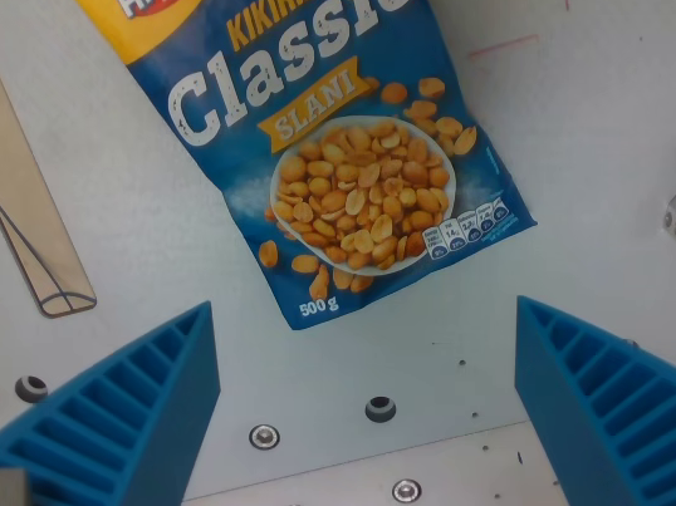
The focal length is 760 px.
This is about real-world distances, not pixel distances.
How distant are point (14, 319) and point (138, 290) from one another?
0.232 feet

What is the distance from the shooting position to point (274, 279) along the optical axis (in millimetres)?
393

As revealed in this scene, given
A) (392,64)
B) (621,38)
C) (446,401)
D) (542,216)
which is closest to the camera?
(392,64)

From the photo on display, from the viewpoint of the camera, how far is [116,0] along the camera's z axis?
329mm

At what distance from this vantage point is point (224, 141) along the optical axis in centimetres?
35.3

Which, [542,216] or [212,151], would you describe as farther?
[542,216]

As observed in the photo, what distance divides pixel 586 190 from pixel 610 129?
0.032 metres

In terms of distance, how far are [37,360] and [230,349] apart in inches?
4.26

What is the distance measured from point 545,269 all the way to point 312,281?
0.421 ft

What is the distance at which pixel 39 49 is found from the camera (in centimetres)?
36.7

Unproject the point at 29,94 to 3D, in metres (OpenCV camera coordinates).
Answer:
(-0.148, -0.076, 0.375)

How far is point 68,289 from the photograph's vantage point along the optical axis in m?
0.417

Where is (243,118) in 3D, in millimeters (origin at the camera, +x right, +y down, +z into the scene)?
(-43, -60, 346)

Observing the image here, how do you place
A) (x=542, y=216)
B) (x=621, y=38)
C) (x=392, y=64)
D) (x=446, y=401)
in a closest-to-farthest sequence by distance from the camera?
(x=392, y=64) → (x=621, y=38) → (x=542, y=216) → (x=446, y=401)

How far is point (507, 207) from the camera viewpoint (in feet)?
1.225

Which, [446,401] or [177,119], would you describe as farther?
[446,401]

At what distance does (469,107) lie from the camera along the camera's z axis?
37.7cm

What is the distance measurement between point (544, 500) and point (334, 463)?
0.443 feet

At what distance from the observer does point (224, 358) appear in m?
0.434

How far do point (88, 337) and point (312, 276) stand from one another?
0.445 feet

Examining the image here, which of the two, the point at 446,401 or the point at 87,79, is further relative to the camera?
the point at 446,401

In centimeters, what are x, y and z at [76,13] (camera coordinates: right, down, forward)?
(-12.0, -11.0, 36.0)

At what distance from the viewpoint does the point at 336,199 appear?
0.363m
